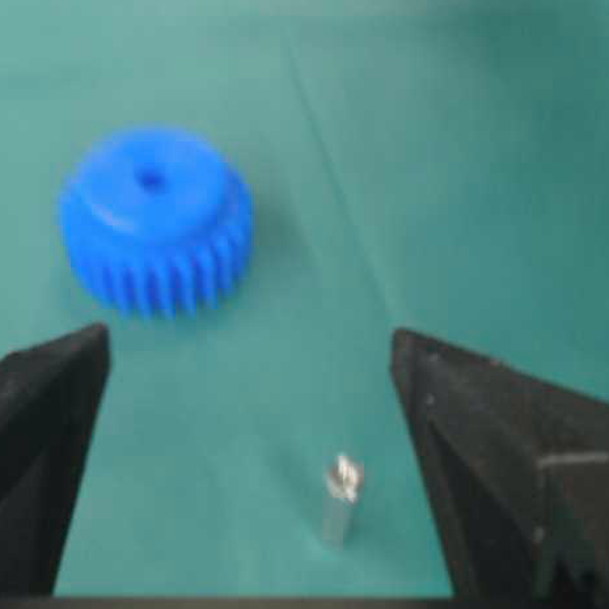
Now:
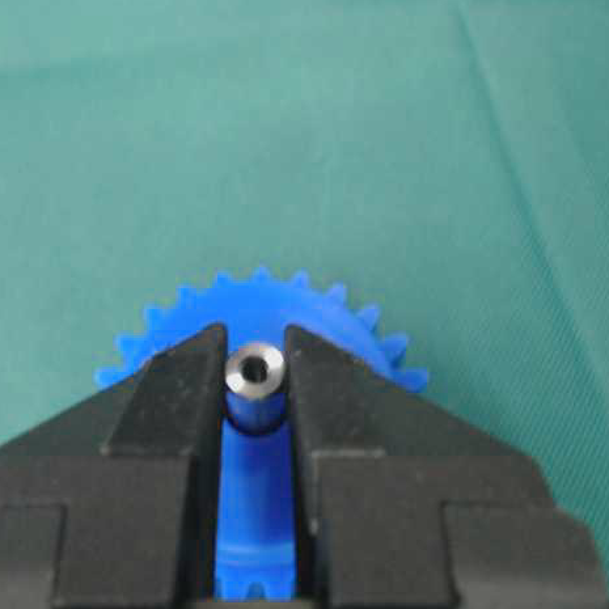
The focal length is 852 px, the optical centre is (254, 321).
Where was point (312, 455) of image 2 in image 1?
on the gripper
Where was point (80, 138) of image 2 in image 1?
[55, 95]
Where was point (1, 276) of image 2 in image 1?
[7, 161]
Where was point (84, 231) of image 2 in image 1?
[57, 139]
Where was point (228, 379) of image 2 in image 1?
moved
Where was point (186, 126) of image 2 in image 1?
[120, 89]
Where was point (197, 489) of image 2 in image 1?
on the gripper
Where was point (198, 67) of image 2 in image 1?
[128, 61]
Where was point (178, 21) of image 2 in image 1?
[117, 39]
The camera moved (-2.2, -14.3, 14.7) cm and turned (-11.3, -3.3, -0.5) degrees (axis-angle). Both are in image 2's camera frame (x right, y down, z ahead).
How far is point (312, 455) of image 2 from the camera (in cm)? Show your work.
Match in image 1: it moves with the camera, so can't triangulate
Depth: about 9.9 cm
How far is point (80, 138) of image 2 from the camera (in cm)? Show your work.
Match in image 1: (55, 95)
Lens distortion: small
With the camera's turn undone = (55, 95) rotated by (11.3, 3.3, 0.5) degrees = (96, -95)
Shift in y = -95 - 138 = -233 px
Pixels from centre = -95 - 321 = -416 px
Depth = (focal length * move down - pixels from centre * move ahead) / shift = (852 * (-14.3) - (-416) * 14.7) / (-233) = (-12183.6 - (-6115.2)) / (-233) = -6068.4 / (-233) = 26.0 cm
